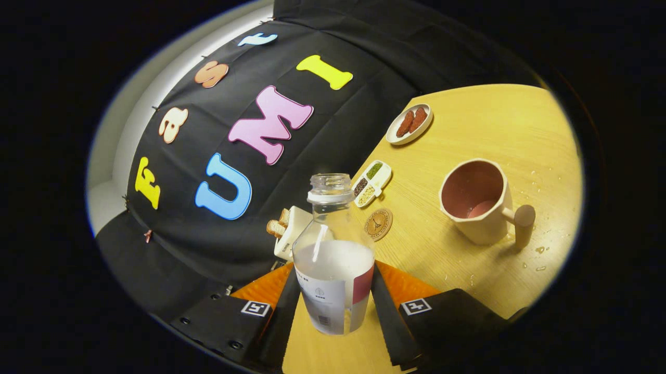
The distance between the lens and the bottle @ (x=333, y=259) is 10.4 cm.
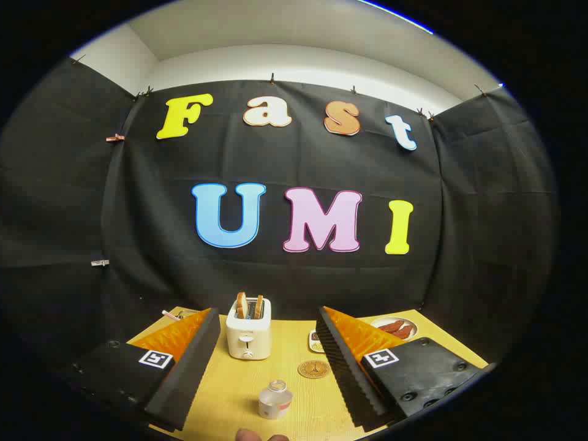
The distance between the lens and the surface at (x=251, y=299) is 61.9 cm.
